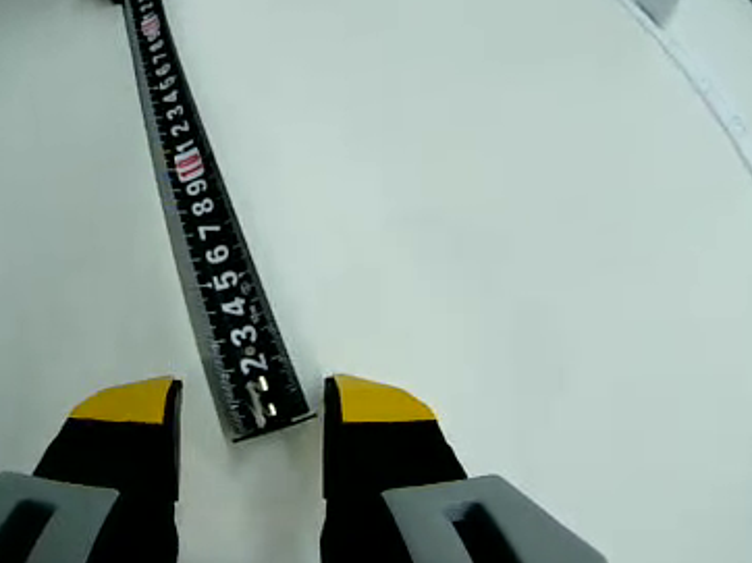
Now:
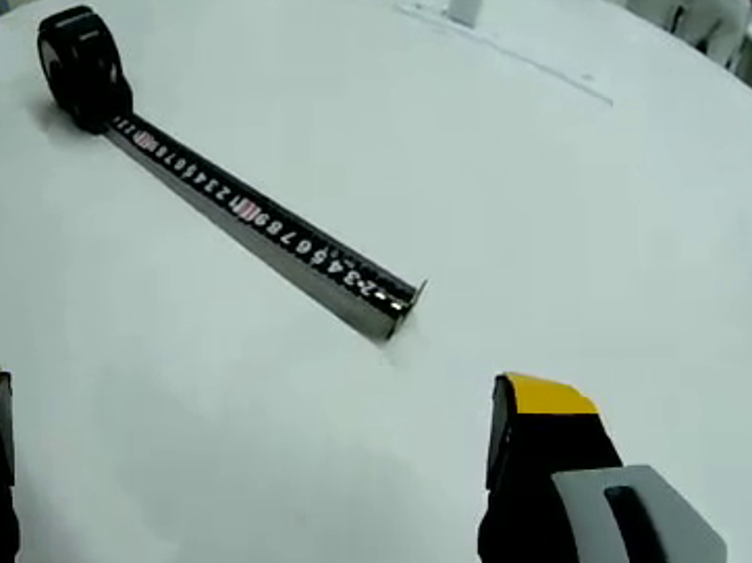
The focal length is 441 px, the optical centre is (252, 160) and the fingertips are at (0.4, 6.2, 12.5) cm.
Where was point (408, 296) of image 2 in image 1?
[292, 405]
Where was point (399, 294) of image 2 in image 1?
[283, 398]
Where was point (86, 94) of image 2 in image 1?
out of view
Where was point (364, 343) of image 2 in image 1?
[217, 436]
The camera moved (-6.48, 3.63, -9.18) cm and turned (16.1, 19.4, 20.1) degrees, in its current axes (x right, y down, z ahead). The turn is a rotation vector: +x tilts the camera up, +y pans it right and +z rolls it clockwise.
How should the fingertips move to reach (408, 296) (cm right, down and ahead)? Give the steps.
Same point in image 1: (292, 405)
Lens distortion: noticeable, but triangulation still works here
Corrected for the turn = (292, 405) rotated by (-16.1, -19.4, -20.1) degrees = (261, 588)
Disparity in y = 588 − 296 = 292 px
Pixels from centre = 588 − 160 = 428 px
Depth = (focal length × move down − pixels from centre × move ahead) ÷ disparity = (441 × 3.63 − 428 × (-9.18)) ÷ 292 = (1600.83 − (-3929.04)) ÷ 292 = 5529.87 ÷ 292 = 18.9 cm
Right of the camera ≈ 7.2 cm
Down from the camera ≈ 6.3 cm
Offset = (right, down, depth) − fingertips = (7.2, 6.3, 18.9) − (0.4, 6.2, 12.5) = (6.8, 0.1, 6.4) cm
If I closed now, would that point be between the fingertips? no
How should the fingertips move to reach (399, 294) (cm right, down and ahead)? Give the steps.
Same point in image 1: (283, 398)
Lens distortion: noticeable, but triangulation still works here
Corrected for the turn = (283, 398) rotated by (-16.1, -19.4, -20.1) degrees = (249, 586)
Disparity in y = 586 − 294 = 292 px
Pixels from centre = 586 − 160 = 426 px
Depth = (focal length × move down − pixels from centre × move ahead) ÷ disparity = (441 × 3.63 − 426 × (-9.18)) ÷ 292 = (1600.83 − (-3910.68)) ÷ 292 = 5511.51 ÷ 292 = 18.9 cm
Right of the camera ≈ 6.8 cm
Down from the camera ≈ 6.2 cm
Offset = (right, down, depth) − fingertips = (6.8, 6.2, 18.9) − (0.4, 6.2, 12.5) = (6.4, 0.0, 6.4) cm
If I closed now, would that point be between the fingertips? no
